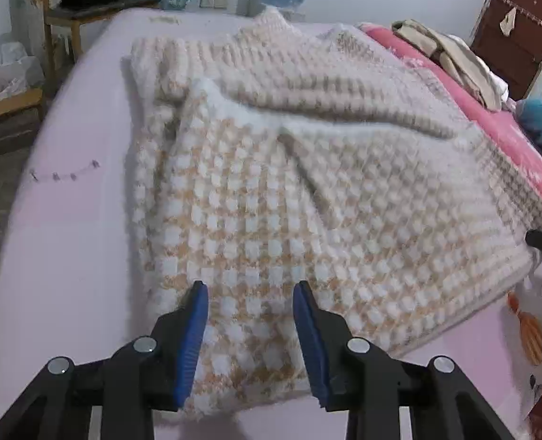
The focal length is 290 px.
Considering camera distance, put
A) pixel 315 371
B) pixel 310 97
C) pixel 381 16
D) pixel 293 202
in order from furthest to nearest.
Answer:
pixel 381 16 → pixel 310 97 → pixel 293 202 → pixel 315 371

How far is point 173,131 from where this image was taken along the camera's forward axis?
7.07 inches

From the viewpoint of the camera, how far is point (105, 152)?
178 millimetres

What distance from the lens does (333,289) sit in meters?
0.133

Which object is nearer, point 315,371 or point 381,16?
point 315,371

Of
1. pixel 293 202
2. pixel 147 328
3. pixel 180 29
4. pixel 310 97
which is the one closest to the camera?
pixel 147 328

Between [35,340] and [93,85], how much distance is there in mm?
245

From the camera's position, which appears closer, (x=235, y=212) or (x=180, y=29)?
(x=235, y=212)

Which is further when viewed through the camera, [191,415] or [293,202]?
[293,202]

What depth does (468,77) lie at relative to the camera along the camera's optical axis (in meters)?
0.500

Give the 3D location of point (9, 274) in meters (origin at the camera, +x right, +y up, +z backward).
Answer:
(-0.137, -0.029, -0.107)

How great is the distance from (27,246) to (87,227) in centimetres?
3.9

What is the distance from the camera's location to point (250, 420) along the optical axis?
0.352 ft

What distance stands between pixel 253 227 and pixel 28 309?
12.5 cm

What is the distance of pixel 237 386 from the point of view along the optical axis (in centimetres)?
10.5

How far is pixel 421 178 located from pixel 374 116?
0.080 meters

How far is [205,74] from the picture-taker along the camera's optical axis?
20.9 centimetres

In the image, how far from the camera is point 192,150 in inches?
6.22

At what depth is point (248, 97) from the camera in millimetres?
207

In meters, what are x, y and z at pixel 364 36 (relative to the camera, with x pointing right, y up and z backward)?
(0.224, 0.418, -0.554)

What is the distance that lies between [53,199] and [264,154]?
0.139 m

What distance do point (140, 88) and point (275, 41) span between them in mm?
226

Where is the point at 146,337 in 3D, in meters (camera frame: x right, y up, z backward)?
(-0.036, -0.035, -0.075)
